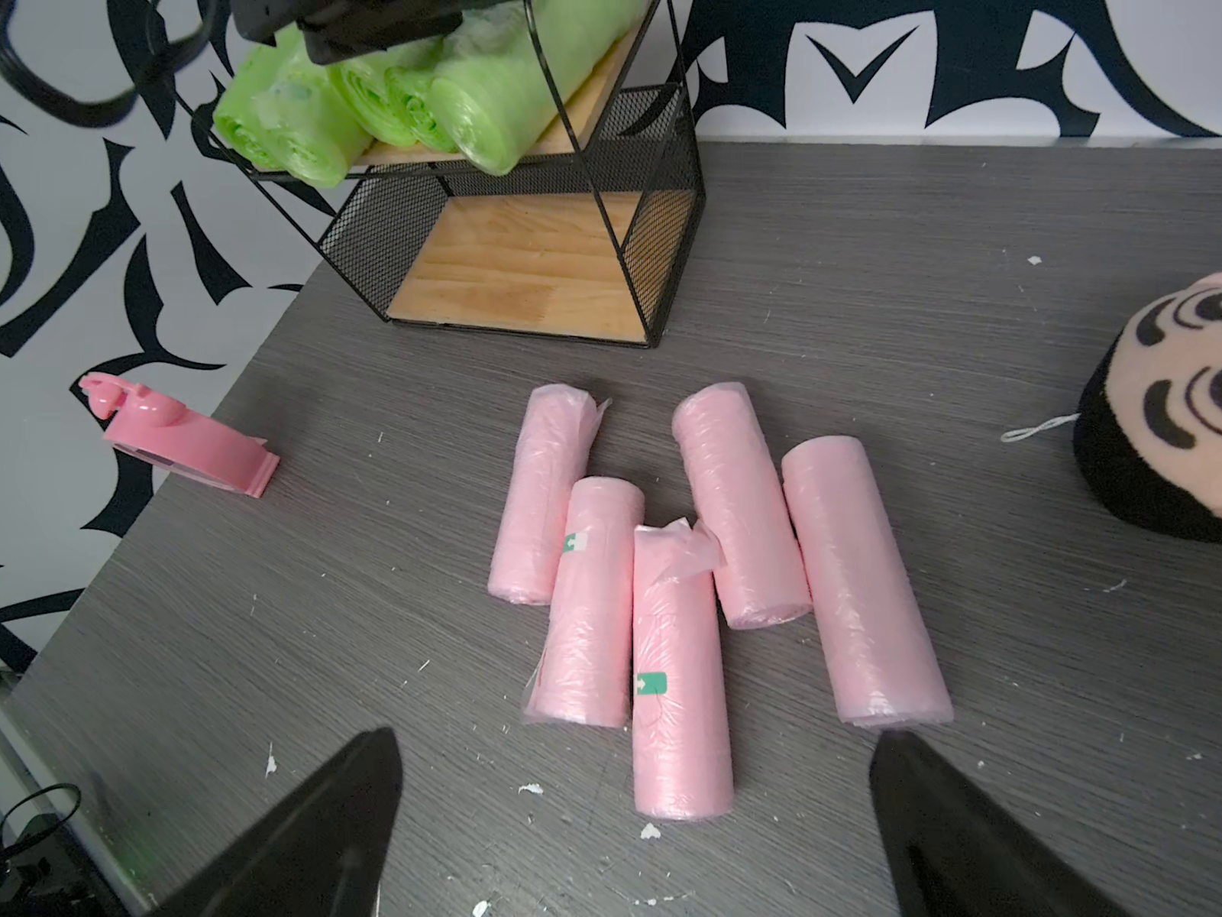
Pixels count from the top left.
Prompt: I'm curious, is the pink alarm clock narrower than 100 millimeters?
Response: yes

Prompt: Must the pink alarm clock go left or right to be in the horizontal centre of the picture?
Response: right

